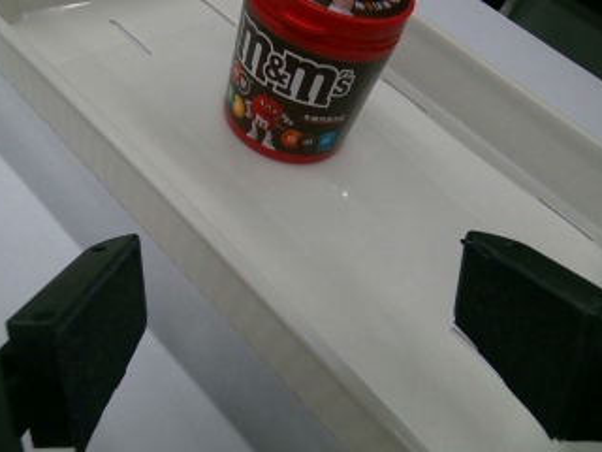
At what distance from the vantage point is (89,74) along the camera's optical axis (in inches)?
7.51

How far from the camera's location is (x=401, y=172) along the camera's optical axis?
22.5 cm

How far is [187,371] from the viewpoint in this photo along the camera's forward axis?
0.137m

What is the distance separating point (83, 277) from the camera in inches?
2.78

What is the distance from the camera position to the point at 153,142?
7.14 inches

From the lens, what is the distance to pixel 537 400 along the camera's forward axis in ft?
0.253

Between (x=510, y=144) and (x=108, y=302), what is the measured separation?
0.812 feet

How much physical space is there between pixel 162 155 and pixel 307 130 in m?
0.066

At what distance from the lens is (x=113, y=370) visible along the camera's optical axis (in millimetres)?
75

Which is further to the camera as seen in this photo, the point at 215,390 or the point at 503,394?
the point at 503,394

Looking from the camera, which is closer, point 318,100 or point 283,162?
point 318,100

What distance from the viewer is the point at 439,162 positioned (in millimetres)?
239

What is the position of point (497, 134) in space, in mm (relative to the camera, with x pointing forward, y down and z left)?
(254, -54, -117)

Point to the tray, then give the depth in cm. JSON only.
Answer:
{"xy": [153, 189], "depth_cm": 12.6}

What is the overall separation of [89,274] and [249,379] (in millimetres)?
86

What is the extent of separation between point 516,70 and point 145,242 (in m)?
0.325

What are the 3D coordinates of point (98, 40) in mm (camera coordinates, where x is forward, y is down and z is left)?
(205, -97, 106)

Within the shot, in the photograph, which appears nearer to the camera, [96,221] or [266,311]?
[266,311]
